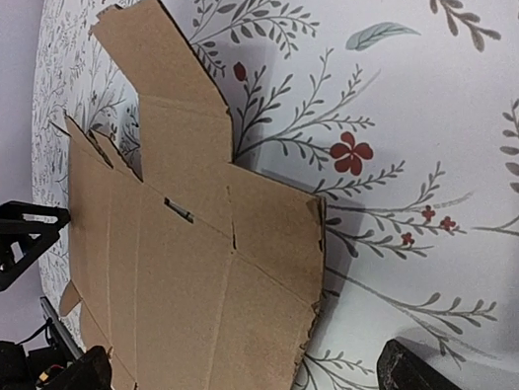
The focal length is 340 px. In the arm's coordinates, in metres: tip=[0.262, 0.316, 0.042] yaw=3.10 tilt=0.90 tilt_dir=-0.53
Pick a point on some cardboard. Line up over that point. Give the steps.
Cardboard: at (197, 259)
Spot straight below the gripper: (302, 335)
Gap right in the image ≈ -0.066 m
Gap up in the image ≈ 0.017 m
Image right, in the arm's axes = (cos(yaw), sin(yaw)) = (cos(3.10), sin(3.10)) = (-0.999, 0.042)
Image up, in the arm's axes = (-sin(yaw), cos(yaw)) = (-0.042, -0.999)
Move = gap right × image right + gap up × image up = -0.066 × (-0.999, 0.042) + 0.017 × (-0.042, -0.999) = (0.065, -0.020) m
Target = tip + move = (0.262, 0.316) + (0.065, -0.020) = (0.327, 0.296) m
Length of the move = √(0.065² + (-0.020)²) = 0.068 m
Lined up to begin with (within 0.02 m)? 0.068 ≥ 0.02, so no
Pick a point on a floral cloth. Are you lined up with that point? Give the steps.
Floral cloth: at (384, 83)
Spot straight below the gripper: (302, 335)
Gap right in the image ≈ 0.028 m
Gap up in the image ≈ 0.084 m
Image right, in the arm's axes = (cos(yaw), sin(yaw)) = (cos(3.10), sin(3.10)) = (-0.999, 0.042)
Image up, in the arm's axes = (-sin(yaw), cos(yaw)) = (-0.042, -0.999)
Move = gap right × image right + gap up × image up = 0.028 × (-0.999, 0.042) + 0.084 × (-0.042, -0.999) = (-0.032, -0.083) m
Target = tip + move = (0.262, 0.316) + (-0.032, -0.083) = (0.230, 0.233) m
Length of the move = √((-0.032)² + (-0.083)²) = 0.089 m
Lined up (within 0.02 m)? 0.089 ≥ 0.02, so no
